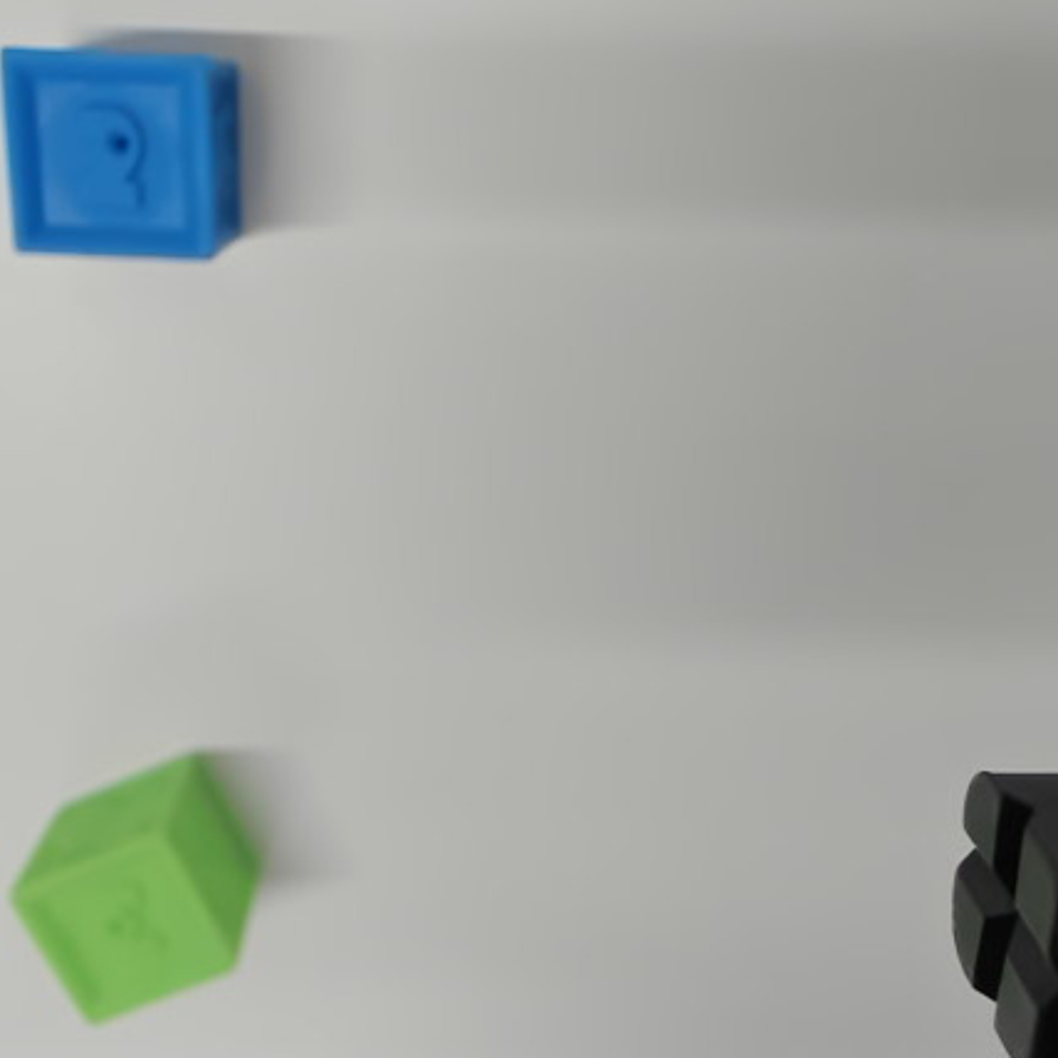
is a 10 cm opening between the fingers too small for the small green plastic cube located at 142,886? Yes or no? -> no
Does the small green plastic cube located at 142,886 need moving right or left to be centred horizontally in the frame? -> right
